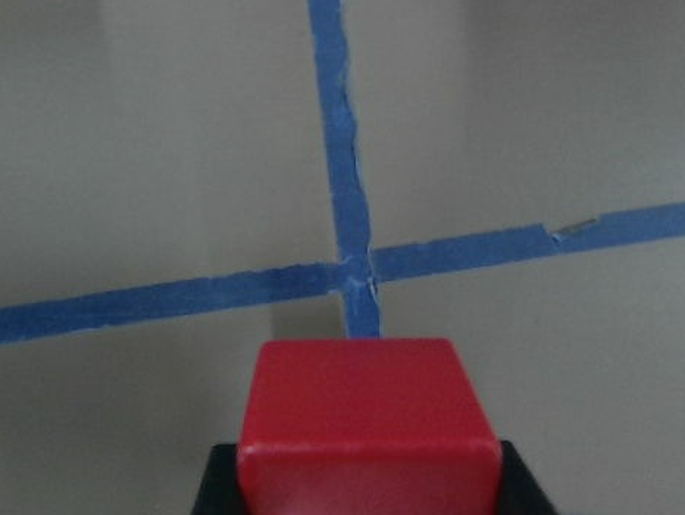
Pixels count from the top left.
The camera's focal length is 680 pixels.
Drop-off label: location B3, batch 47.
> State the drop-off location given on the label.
Location B3
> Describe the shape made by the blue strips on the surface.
The blue strips form a cross.
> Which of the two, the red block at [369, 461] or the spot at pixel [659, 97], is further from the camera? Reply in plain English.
the spot at pixel [659, 97]
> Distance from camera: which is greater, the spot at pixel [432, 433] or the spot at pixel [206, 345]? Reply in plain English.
Probably the spot at pixel [206, 345].
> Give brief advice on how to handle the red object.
Hold it by opposite flat sides.
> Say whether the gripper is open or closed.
The gripper looks closed around the red object.
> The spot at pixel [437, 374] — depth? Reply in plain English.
The depth is 161 mm.
